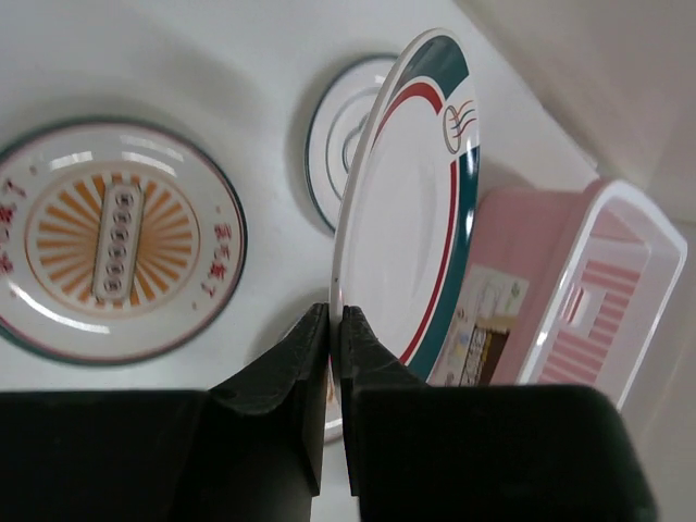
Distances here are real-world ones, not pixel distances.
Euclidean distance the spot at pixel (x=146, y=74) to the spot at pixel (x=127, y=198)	3.4 inches.
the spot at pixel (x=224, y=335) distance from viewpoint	14.8 inches.
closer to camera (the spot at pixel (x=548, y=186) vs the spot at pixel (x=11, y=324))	The spot at pixel (x=11, y=324).
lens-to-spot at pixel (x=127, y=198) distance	11.8 inches.
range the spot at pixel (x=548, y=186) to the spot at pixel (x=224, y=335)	19.2 inches.
